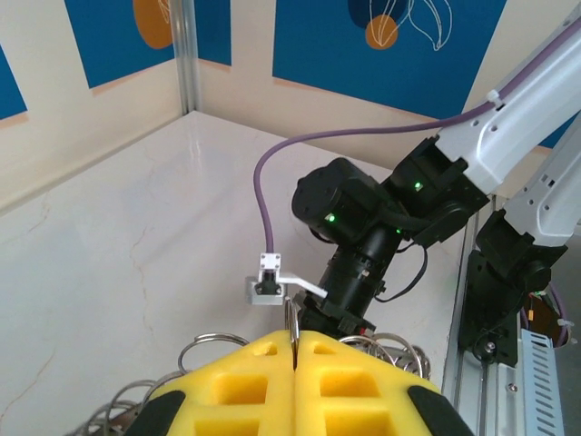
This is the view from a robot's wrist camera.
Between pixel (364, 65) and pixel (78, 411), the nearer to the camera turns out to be pixel (78, 411).
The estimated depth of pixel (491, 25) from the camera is 23 in.
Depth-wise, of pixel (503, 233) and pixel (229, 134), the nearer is pixel (503, 233).
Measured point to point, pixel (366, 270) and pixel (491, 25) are 20 in apart.
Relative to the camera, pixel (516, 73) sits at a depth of 12 in.
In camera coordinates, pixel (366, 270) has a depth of 14 in.
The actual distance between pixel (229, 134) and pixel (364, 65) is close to 14 in.
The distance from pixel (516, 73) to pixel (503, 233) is 8 in.
